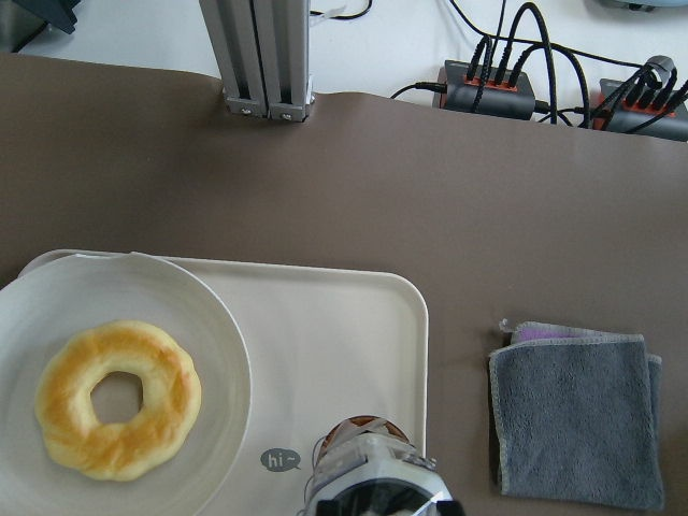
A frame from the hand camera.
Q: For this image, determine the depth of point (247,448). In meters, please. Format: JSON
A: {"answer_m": 0.358}
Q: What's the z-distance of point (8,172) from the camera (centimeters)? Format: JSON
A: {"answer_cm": 38.9}
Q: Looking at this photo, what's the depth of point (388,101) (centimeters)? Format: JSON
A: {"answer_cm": 42.4}
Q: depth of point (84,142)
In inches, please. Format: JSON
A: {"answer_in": 15.7}
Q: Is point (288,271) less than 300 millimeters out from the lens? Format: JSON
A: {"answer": false}
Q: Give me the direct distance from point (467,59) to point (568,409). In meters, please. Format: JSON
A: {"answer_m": 0.387}
